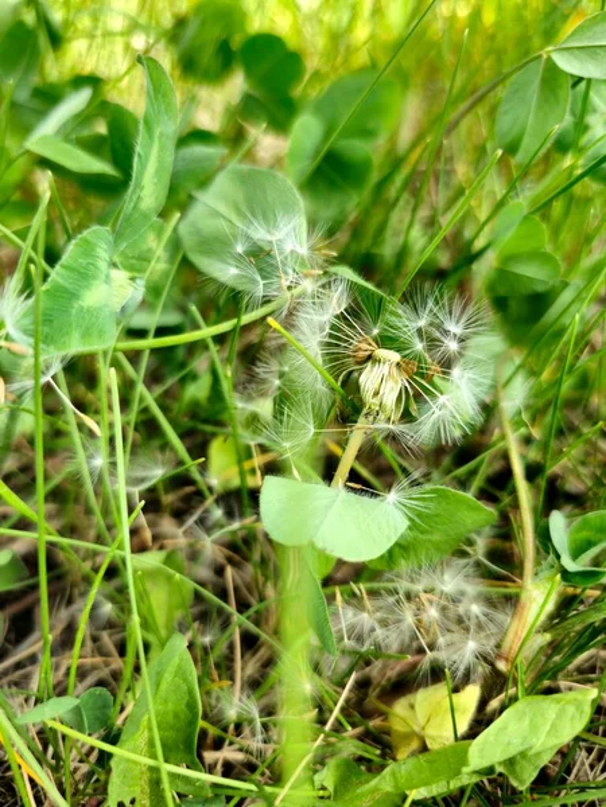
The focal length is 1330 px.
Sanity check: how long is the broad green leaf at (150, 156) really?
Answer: 0.034 m
